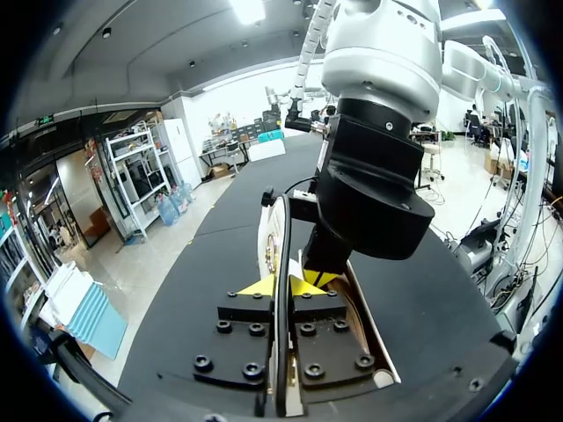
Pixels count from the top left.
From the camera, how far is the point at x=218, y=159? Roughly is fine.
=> around 514 centimetres
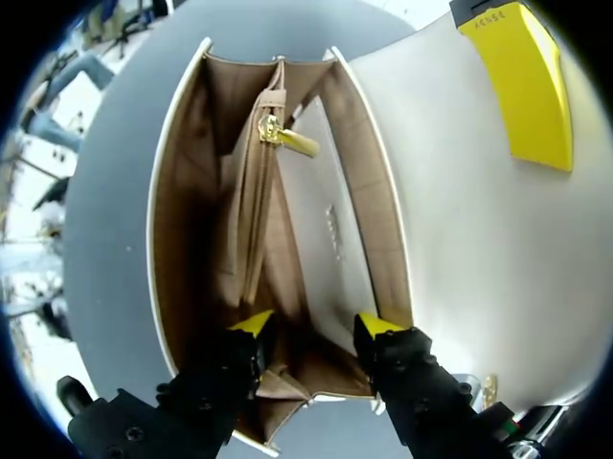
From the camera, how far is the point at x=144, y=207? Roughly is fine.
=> around 14 centimetres
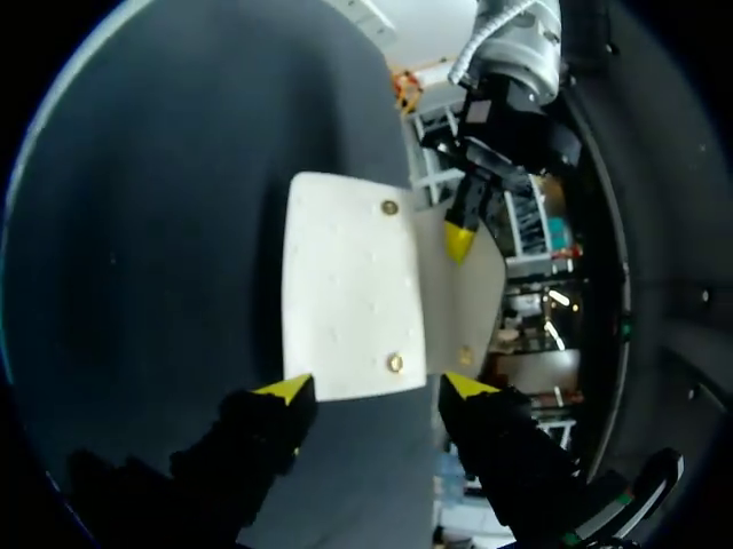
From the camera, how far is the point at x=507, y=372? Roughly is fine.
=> around 383 centimetres
